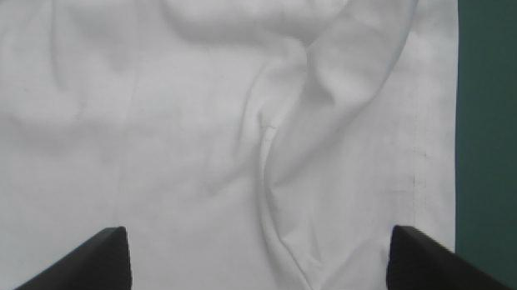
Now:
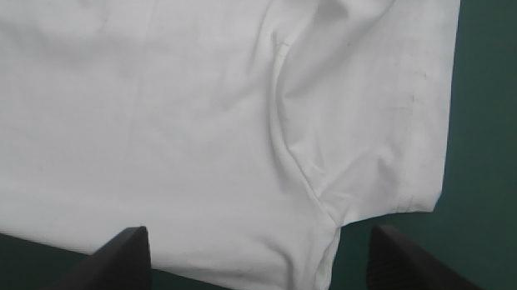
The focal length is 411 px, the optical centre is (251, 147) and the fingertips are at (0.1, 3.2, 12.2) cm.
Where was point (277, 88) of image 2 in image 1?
[265, 175]
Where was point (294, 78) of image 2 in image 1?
[283, 165]
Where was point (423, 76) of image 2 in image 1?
[423, 156]
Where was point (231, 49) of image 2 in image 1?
[216, 131]
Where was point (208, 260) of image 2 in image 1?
out of view
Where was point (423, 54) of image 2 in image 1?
[421, 132]
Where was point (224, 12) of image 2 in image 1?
[207, 92]
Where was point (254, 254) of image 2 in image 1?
out of view
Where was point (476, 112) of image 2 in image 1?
[485, 194]
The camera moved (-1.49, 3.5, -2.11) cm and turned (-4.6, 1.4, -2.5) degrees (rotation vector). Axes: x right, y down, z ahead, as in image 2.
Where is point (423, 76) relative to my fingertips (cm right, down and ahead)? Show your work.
In image 1: (423, 156)
Lens distortion: small
Without the rotation = (423, 156) rotated by (4.6, -1.4, 2.5) degrees = (412, 130)
Disparity in y = 130 - 76 = 54 px
Pixels from centre = 130 - 147 = -17 px
Depth = (focal length * move down - pixels from centre * move ahead) / disparity = (411 * 3.5 - (-17) * (-2.11)) / 54 = (1438.5 - 35.87) / 54 = 1402.63 / 54 = 26.0 cm
Right of the camera: about 10.7 cm
Down from the camera: about -4.4 cm
Offset = (right, down, depth) - fingertips = (10.7, -4.4, 26.0) - (0.1, 3.2, 12.2) = (10.6, -7.6, 13.8) cm
Between the fingers? no
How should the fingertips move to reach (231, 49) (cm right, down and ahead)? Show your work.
In image 1: (216, 131)
Lens distortion: small
Without the rotation = (216, 131) rotated by (4.6, -1.4, 2.5) degrees = (207, 96)
Disparity in y = 96 - 49 = 47 px
Pixels from centre = 96 - 147 = -51 px
Depth = (focal length * move down - pixels from centre * move ahead) / disparity = (411 * 3.5 - (-51) * (-2.11)) / 47 = (1438.5 - 107.61) / 47 = 1330.89 / 47 = 28.3 cm
Right of the camera = (x - centre x) * depth / focal length = (231 - 251) * 28.3 / 411 = -1.4 cm
Down from the camera = (y - centre y) * depth / focal length = (49 - 147) * 28.3 / 411 = -6.7 cm
Offset = (right, down, depth) - fingertips = (-1.4, -6.7, 28.3) - (0.1, 3.2, 12.2) = (-1.5, -9.9, 16.1) cm
Between the fingers? no
